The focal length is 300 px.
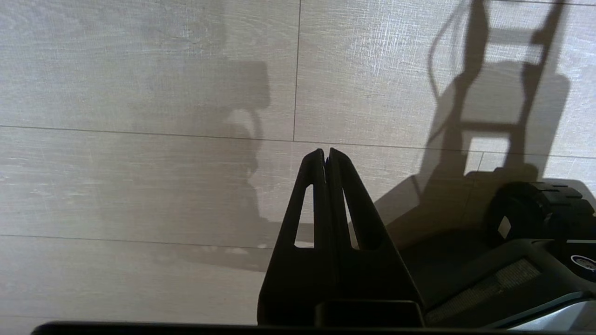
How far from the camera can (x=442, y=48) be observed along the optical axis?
0.386m

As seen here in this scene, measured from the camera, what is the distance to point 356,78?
1.324 ft

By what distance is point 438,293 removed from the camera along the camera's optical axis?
323 millimetres

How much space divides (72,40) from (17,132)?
6.87 inches

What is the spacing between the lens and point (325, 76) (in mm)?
403

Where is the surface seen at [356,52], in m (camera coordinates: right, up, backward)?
(0.073, 0.151, -0.390)

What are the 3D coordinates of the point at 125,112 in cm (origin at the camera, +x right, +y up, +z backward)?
(-24.5, 8.0, -42.6)

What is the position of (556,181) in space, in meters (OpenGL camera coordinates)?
(0.391, -0.018, -0.460)

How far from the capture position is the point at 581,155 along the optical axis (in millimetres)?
443

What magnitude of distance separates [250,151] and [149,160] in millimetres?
154

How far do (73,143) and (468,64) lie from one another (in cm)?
56.7

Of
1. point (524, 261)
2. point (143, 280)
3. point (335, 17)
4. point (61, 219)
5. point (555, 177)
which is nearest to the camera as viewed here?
point (524, 261)

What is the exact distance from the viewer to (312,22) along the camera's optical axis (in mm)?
377

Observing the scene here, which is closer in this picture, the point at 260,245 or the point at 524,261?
the point at 524,261

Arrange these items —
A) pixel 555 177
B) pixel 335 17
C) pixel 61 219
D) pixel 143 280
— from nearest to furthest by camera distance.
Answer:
pixel 335 17
pixel 555 177
pixel 61 219
pixel 143 280

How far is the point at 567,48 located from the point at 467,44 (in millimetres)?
126

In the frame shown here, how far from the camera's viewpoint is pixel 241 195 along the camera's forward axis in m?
0.477

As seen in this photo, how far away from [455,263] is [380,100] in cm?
25.0

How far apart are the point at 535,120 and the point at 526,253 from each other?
22.8 cm

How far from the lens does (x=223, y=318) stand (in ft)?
1.937

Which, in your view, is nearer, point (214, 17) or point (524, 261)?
point (524, 261)

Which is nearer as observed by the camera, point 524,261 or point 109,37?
point 524,261

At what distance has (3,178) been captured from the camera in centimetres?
47.5
